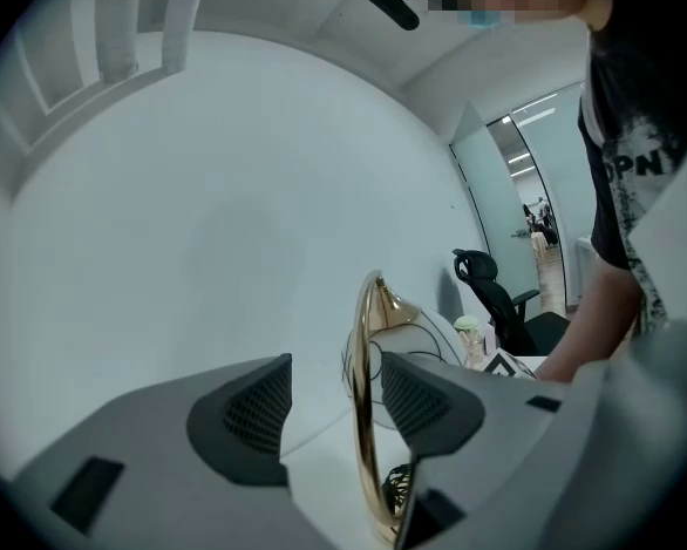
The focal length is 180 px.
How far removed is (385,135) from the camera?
2.983 ft

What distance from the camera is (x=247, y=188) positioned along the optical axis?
393 millimetres

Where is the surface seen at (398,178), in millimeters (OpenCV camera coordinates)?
(298, -517, 861)

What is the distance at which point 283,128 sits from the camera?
0.482 metres

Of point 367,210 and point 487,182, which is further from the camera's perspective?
point 487,182

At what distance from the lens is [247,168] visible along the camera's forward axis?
1.302 feet

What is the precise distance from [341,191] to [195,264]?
50.1 cm

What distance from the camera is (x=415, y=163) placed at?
1078 mm

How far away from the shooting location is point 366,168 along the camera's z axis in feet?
2.311

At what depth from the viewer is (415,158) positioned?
1.107 meters

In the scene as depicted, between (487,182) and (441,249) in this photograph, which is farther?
(487,182)

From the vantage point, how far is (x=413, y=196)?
92.2 centimetres

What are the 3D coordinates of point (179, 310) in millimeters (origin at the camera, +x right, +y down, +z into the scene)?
(-322, 74, 271)

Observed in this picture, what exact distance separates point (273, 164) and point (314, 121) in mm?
344

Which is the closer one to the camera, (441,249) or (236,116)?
(236,116)

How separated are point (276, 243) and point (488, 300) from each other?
85.6cm

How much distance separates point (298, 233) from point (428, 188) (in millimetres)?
1084
